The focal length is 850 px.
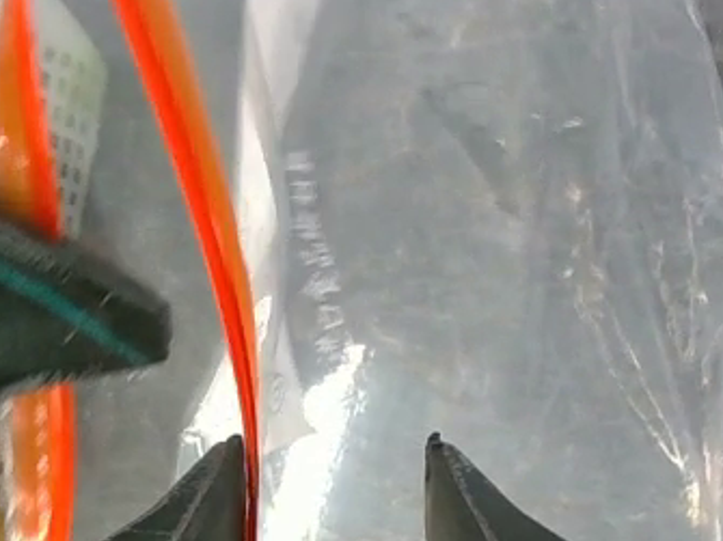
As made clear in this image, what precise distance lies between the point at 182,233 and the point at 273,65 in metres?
0.08

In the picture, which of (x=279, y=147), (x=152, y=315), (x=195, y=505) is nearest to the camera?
(x=195, y=505)

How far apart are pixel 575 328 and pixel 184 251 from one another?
17.0cm

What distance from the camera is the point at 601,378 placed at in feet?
1.02

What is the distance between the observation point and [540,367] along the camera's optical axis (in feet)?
1.05

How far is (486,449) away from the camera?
1.060 ft

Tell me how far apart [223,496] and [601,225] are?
0.23 m

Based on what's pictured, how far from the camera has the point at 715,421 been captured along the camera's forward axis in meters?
0.30

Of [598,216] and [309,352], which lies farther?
[309,352]

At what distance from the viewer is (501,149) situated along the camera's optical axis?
330 millimetres

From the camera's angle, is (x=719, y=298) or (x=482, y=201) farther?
(x=482, y=201)

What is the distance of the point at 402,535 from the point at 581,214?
0.14 metres

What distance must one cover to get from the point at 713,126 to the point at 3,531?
282 millimetres

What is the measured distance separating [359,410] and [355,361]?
20 millimetres

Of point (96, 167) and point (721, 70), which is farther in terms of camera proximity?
point (96, 167)

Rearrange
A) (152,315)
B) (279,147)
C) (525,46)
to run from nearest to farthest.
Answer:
(152,315) → (525,46) → (279,147)

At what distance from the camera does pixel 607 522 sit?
307mm

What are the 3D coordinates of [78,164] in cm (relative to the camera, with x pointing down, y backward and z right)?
(-4.6, -37.1, -12.3)

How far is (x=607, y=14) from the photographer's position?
32.1 centimetres

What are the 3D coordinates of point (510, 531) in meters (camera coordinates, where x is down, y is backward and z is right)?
(0.031, -0.099, 0.018)

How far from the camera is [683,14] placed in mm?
313

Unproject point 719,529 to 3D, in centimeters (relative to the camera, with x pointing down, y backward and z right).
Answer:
(9.2, -29.4, 12.8)

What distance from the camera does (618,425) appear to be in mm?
309
